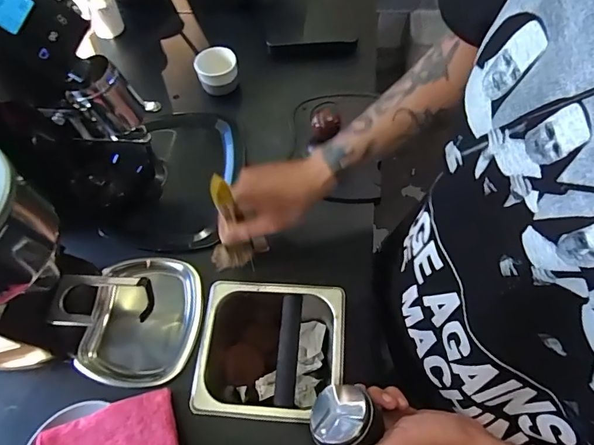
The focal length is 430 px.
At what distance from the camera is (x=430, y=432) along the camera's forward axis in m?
0.363

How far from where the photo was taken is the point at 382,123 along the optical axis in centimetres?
44.7

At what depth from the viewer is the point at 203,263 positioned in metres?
0.582

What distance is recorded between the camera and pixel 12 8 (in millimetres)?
404

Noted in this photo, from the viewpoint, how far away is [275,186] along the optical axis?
0.488 m

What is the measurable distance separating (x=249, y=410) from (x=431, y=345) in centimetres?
21.4

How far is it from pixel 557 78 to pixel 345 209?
403 mm

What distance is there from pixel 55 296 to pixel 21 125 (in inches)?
8.90

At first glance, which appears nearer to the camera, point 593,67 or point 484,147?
point 593,67

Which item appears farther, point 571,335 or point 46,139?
point 46,139

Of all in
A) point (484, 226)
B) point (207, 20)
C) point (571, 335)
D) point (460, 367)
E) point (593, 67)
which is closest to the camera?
point (593, 67)

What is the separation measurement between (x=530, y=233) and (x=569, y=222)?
0.029 m

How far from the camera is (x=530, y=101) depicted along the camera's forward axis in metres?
0.232

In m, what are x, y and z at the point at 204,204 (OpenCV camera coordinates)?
(-0.167, -0.032, 0.770)

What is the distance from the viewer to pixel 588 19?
0.203 m

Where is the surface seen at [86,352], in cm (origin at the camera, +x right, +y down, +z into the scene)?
(-25.3, 15.7, 51.3)

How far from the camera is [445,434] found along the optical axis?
1.183 ft

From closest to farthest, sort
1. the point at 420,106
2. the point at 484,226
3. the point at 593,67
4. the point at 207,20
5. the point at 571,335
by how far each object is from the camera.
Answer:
the point at 593,67 → the point at 571,335 → the point at 484,226 → the point at 420,106 → the point at 207,20

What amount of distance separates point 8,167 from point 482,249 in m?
0.350

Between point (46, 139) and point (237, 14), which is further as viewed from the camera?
point (237, 14)

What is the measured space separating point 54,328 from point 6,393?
11.3 centimetres

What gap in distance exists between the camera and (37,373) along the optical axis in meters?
0.523

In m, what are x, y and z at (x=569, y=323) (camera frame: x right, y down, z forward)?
(0.164, 0.061, 0.258)
